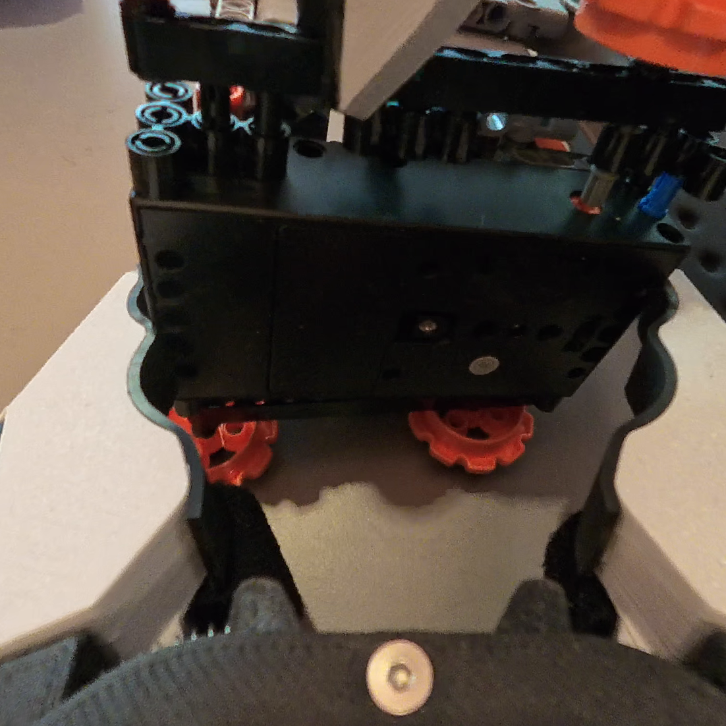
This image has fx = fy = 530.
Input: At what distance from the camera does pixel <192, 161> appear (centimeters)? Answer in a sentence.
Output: Its depth is about 8.9 centimetres.
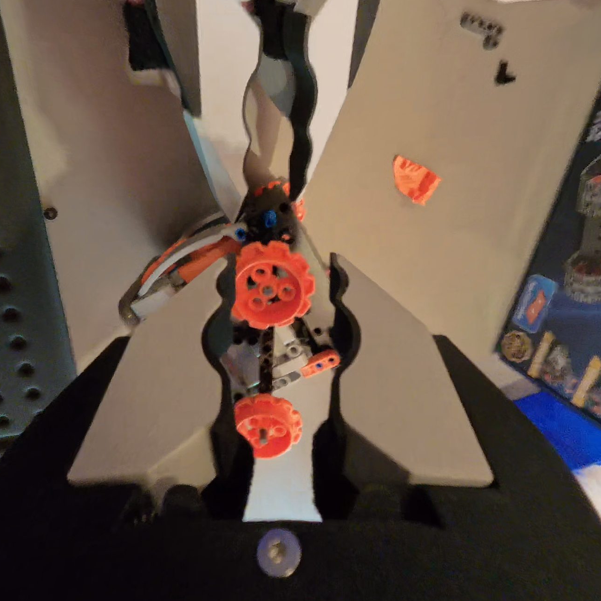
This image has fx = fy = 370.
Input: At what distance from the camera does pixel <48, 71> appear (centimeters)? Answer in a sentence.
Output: Its depth is about 20.2 centimetres.
